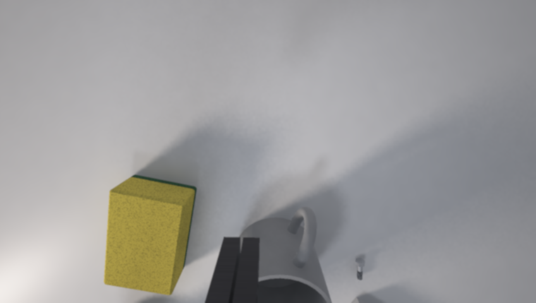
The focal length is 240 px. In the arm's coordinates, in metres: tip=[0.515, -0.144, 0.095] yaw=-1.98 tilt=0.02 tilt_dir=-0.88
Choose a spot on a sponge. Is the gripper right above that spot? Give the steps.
Sponge: pixel (148, 233)
Going straight down, the gripper lands at: (255, 163)
Offset right in the image ~ -0.093 m
Offset up in the image ~ -0.055 m
Image right, in the arm's axes = (cos(yaw), sin(yaw)) = (cos(-1.98), sin(-1.98)) = (-0.398, -0.917)
Image up, in the arm's axes = (-sin(yaw), cos(yaw)) = (0.917, -0.398)
Move = offset right * image right + offset up * image up = -0.093 * (-0.398, -0.917) + (-0.055) * (0.917, -0.398) = (-0.013, 0.107) m
Goal = tip + move = (0.515, -0.144) + (-0.013, 0.107) = (0.502, -0.037) m
Length of the move = sqrt((-0.013)**2 + 0.107**2) = 0.108 m
Lined up (within 0.02 m)? 0.108 >= 0.02, so no
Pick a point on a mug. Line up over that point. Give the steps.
Mug: pixel (284, 262)
Going straight down, the gripper lands at: (255, 163)
Offset right in the image ~ 0.027 m
Offset up in the image ~ -0.060 m
Image right, in the arm's axes = (cos(yaw), sin(yaw)) = (cos(-1.98), sin(-1.98)) = (-0.398, -0.917)
Image up, in the arm's axes = (-sin(yaw), cos(yaw)) = (0.917, -0.398)
Move = offset right * image right + offset up * image up = 0.027 * (-0.398, -0.917) + (-0.060) * (0.917, -0.398) = (-0.066, -0.001) m
Goal = tip + move = (0.515, -0.144) + (-0.066, -0.001) = (0.449, -0.145) m
Length of the move = sqrt((-0.066)**2 + (-0.001)**2) = 0.066 m
Lined up to begin with (within 0.02 m)? 0.066 >= 0.02, so no
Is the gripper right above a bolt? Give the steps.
Bolt: pixel (359, 267)
Going straight down, the gripper lands at: (255, 163)
Offset right in the image ~ 0.116 m
Offset up in the image ~ -0.114 m
Image right, in the arm's axes = (cos(yaw), sin(yaw)) = (cos(-1.98), sin(-1.98)) = (-0.398, -0.917)
Image up, in the arm's axes = (-sin(yaw), cos(yaw)) = (0.917, -0.398)
Move = offset right * image right + offset up * image up = 0.116 * (-0.398, -0.917) + (-0.114) * (0.917, -0.398) = (-0.151, -0.061) m
Goal = tip + move = (0.515, -0.144) + (-0.151, -0.061) = (0.364, -0.205) m
Length of the move = sqrt((-0.151)**2 + (-0.061)**2) = 0.163 m
Lined up (within 0.02 m)? 0.163 >= 0.02, so no
